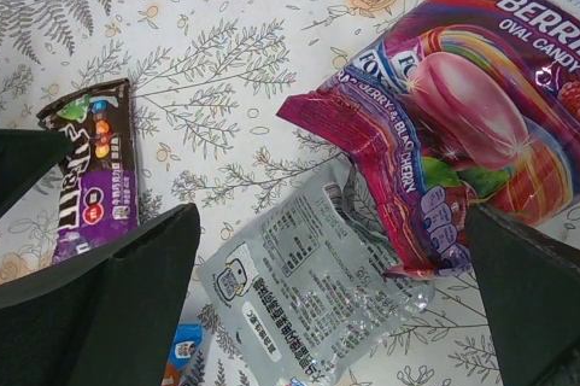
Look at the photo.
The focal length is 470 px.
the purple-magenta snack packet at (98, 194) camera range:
256 mm
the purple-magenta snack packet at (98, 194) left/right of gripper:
left
